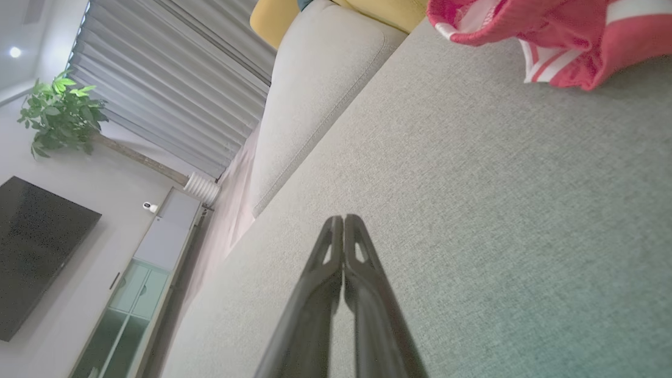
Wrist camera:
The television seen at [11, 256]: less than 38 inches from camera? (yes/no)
no
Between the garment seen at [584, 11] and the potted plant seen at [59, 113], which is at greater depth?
the potted plant
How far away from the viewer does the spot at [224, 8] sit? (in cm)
329.4 centimetres
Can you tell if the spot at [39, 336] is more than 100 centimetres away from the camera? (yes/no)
yes
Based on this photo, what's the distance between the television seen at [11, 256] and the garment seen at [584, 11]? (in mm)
3135 millimetres
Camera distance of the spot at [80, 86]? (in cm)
311.2 centimetres
